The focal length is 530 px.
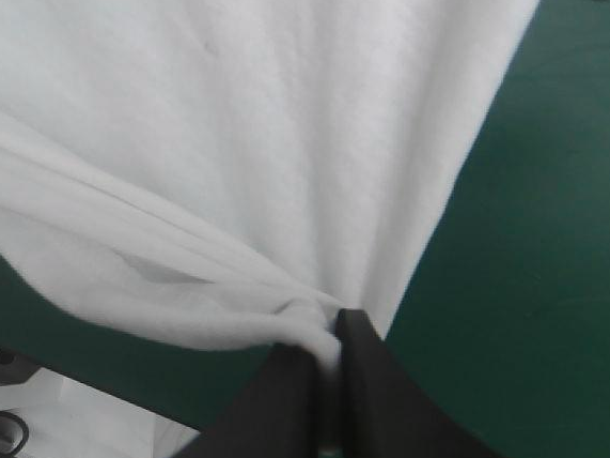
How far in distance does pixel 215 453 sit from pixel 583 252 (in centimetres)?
12.6

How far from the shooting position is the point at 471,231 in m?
0.154

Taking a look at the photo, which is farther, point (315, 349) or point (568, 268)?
point (568, 268)

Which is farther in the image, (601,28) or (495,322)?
(495,322)

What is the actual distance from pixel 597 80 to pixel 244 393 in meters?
0.114

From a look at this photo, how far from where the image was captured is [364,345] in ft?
0.328

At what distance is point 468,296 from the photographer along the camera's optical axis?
6.45 inches

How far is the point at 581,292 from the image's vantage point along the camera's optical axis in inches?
6.21

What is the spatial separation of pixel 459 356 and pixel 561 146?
2.95 inches

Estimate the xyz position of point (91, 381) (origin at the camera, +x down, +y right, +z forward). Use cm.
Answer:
(5.6, -7.9, 20.2)

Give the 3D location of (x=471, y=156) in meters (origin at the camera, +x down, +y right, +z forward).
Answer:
(-0.020, 0.046, 0.144)

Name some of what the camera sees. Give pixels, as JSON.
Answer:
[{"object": "cloth", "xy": [254, 192]}]

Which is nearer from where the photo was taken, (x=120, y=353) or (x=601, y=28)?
(x=601, y=28)

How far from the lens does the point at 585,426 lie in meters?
0.179

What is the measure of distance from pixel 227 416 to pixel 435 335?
10.8cm

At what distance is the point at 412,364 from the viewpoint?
0.585 ft

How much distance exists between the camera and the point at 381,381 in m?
0.088

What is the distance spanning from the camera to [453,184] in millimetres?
148
